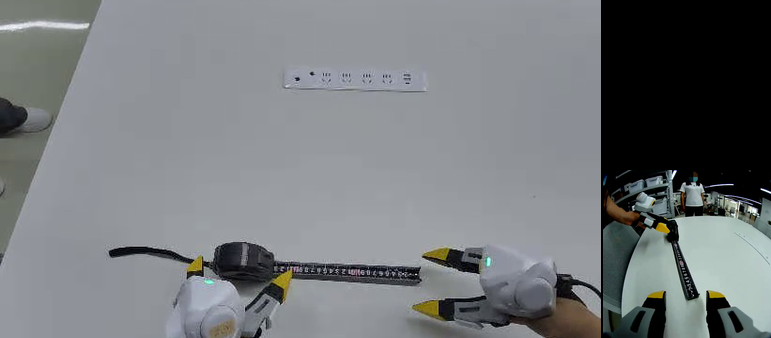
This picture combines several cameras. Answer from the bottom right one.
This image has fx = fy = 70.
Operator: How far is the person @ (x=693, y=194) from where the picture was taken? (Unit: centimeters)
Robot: 103cm
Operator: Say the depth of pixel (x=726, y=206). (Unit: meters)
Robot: 4.25m
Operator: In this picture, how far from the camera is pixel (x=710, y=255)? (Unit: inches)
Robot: 10in
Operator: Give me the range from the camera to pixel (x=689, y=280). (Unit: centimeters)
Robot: 17cm
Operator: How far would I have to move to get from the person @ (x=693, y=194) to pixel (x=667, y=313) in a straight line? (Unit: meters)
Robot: 1.52m
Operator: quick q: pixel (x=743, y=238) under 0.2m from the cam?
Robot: nope
